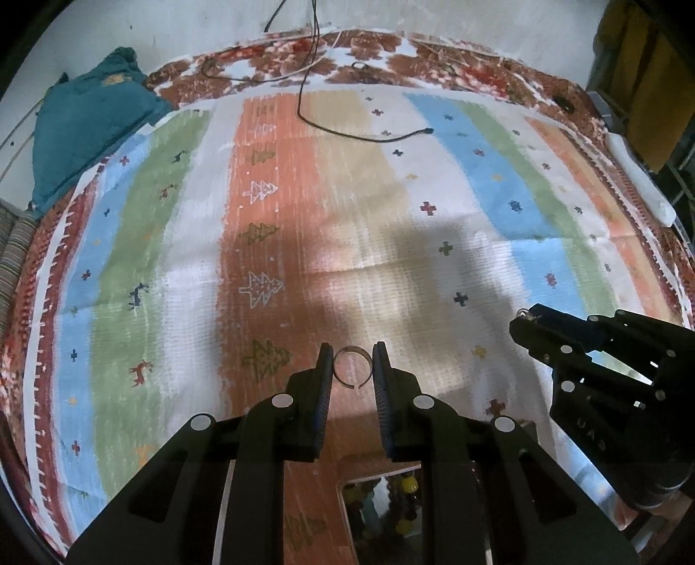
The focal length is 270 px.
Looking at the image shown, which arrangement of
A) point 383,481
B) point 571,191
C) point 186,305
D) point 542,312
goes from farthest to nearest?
point 571,191 > point 186,305 > point 383,481 > point 542,312

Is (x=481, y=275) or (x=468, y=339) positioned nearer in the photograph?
(x=468, y=339)

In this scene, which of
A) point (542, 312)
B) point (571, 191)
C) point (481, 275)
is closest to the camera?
point (542, 312)

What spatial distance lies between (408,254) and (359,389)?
139 millimetres

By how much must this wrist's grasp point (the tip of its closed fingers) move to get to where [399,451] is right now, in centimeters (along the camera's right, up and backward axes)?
(1.3, -1.1, 6.7)

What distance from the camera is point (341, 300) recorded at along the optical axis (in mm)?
240

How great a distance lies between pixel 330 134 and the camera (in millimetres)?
346

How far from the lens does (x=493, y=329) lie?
0.234 metres

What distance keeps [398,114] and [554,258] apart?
13.39 inches

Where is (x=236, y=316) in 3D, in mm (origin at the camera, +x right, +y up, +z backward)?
(-102, -27, -221)

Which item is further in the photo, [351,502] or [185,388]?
[185,388]

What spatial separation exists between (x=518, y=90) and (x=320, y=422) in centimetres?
94.3

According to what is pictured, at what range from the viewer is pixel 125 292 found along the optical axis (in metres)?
0.218

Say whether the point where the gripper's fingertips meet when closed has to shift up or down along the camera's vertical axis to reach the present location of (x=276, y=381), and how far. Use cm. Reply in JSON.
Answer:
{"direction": "down", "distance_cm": 4.1}

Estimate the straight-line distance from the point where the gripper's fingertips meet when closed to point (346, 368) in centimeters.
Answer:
8.8

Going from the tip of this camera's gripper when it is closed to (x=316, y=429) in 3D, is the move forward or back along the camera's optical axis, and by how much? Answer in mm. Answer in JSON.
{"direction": "back", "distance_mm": 60}

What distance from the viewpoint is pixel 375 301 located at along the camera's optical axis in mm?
242

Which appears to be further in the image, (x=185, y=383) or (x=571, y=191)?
(x=571, y=191)

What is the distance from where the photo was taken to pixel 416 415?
2.83 inches

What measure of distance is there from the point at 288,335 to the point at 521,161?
0.476m

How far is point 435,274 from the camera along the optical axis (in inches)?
10.13

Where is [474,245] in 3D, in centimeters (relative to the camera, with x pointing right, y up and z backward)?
(13.4, 4.6, -27.0)

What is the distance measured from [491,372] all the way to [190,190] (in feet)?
1.324

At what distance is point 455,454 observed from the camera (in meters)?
0.054

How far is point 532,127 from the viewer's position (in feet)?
1.510

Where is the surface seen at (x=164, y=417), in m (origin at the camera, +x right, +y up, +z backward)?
(-0.166, -0.115, -0.172)

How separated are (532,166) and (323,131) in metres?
0.376
